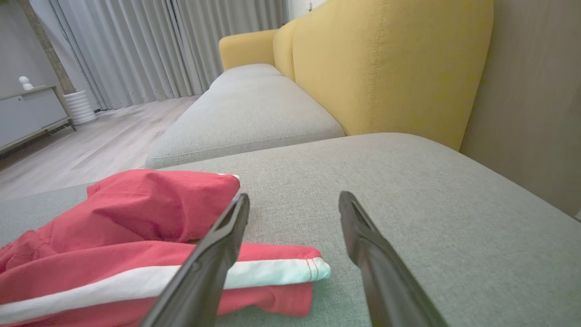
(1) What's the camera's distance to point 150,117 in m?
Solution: 2.44
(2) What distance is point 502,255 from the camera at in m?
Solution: 0.19
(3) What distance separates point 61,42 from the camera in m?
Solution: 2.63
